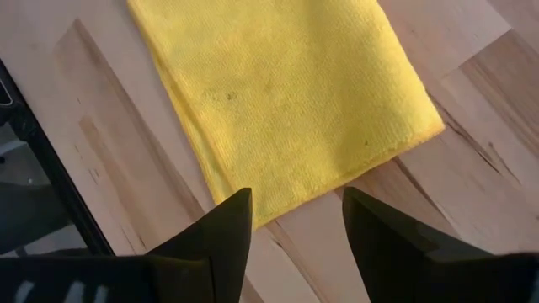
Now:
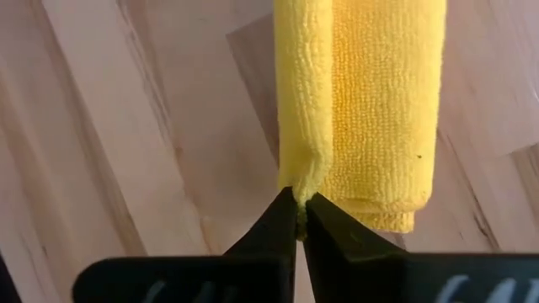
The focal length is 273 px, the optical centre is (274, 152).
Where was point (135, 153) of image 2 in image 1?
[189, 149]
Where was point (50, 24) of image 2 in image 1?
[119, 80]
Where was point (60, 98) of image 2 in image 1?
[133, 126]
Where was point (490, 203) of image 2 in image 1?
[456, 108]
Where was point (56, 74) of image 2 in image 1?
[128, 111]
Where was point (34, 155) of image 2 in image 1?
[123, 171]
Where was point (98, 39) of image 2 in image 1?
[150, 79]
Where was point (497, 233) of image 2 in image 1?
[469, 130]
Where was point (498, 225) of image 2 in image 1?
[468, 124]
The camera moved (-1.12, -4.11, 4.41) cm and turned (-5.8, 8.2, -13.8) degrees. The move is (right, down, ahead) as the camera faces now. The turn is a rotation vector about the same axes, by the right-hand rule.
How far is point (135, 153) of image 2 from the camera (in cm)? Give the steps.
Match in image 1: (189, 149)
Lens distortion: small
Corrected for the turn = (189, 149) rotated by (5.8, -8.2, 13.8) degrees = (150, 94)
Parallax in y = 94 - 153 = -59 px
Pixels from centre = 94 - 152 = -58 px
Depth = (focal length * move down - pixels from centre * move ahead) / parallax = (273 * (-4.11) - (-58) * 4.41) / (-59) = (-1122.03 - (-255.78)) / (-59) = -866.25 / (-59) = 14.7 cm
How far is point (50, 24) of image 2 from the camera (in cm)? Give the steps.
Match in image 1: (119, 80)
Lens distortion: small
Corrected for the turn = (119, 80) rotated by (5.8, -8.2, 13.8) degrees = (84, -5)
Parallax in x = 84 - 50 = 34 px
Pixels from centre = 84 - 274 = -190 px
Depth = (focal length * move right - pixels from centre * move ahead) / parallax = (273 * (-1.12) - (-190) * 4.41) / 34 = (-305.76 - (-837.9)) / 34 = 532.14 / 34 = 15.7 cm
